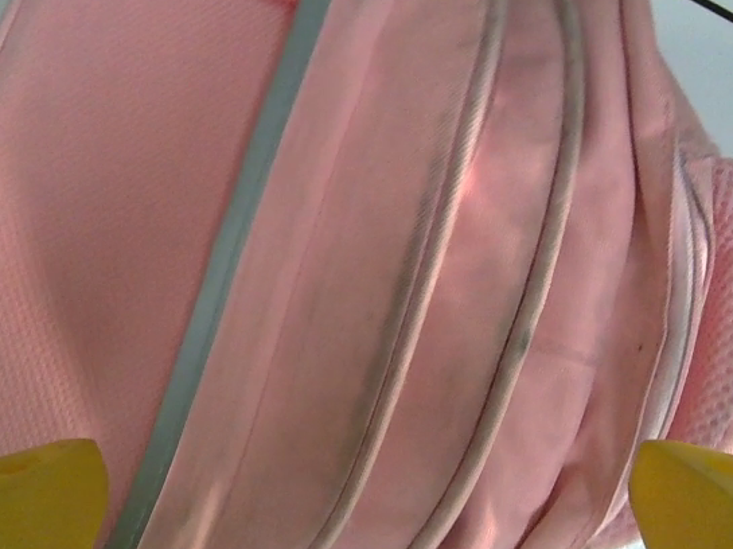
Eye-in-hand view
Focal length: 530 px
How far away does the pink fabric at (441, 284) sit from the point where this was shot? The depth is 137 millimetres.
I'm wondering how far the pink fabric at (441, 284) is from the silver strip at (221, 284). I get 59 millimetres.
how far is the spot at (366, 259) from the spot at (505, 166) in real life Best guess: 43 millimetres.
Tell me the distance from the camera to the spot at (363, 458). 133 millimetres.
how far is it the spot at (622, 451) to the spot at (535, 24) About 121 millimetres apart.
I need to know if the silver strip at (221, 284) is closer than 70 millimetres to the camera. (Y/N) N
Range to the spot at (366, 259)? The spot at (366, 259) sits about 133 millimetres away.
